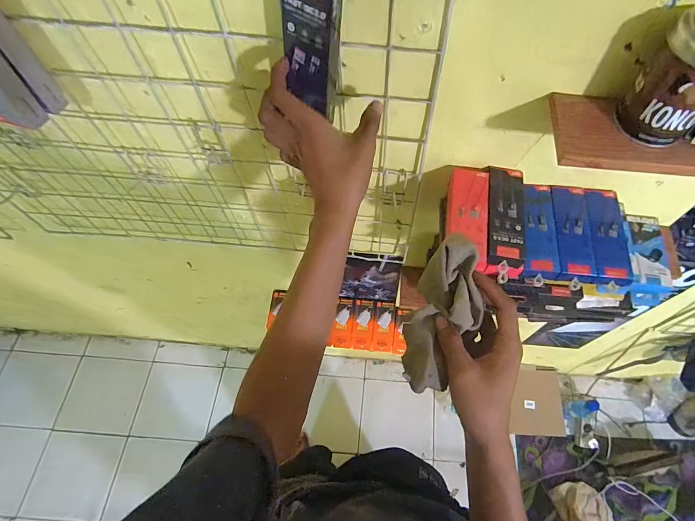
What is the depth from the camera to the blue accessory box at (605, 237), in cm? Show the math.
Edges: (602, 190), (616, 284)
Physical span across the line of sight ≈ 13.9 cm
Apparent span = √((616 − 602)² + (284 − 190)²) = 95 px
Focal length ≈ 350 px
Depth = focal length × physical span ÷ apparent span = 350 × 13.9 ÷ 95 = 51.2 cm
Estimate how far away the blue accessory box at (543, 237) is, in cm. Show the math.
Edges: (545, 186), (543, 279)
Physical span across the line of sight ≈ 13.5 cm
Apparent span = √((545 − 543)² + (279 − 186)²) = 93 px
Depth = focal length × physical span ÷ apparent span = 350 × 13.5 ÷ 93 = 50.8 cm
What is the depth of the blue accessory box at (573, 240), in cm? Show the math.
Edges: (569, 187), (579, 281)
Physical span across the line of sight ≈ 13.8 cm
Apparent span = √((579 − 569)² + (281 − 187)²) = 95 px
Depth = focal length × physical span ÷ apparent span = 350 × 13.8 ÷ 95 = 50.8 cm
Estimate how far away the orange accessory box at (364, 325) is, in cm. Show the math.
Edges: (365, 300), (361, 350)
Physical span across the line of sight ≈ 13.6 cm
Apparent span = √((365 − 361)² + (350 − 300)²) = 50 px
Depth = focal length × physical span ÷ apparent span = 350 × 13.6 ÷ 50 = 95.2 cm
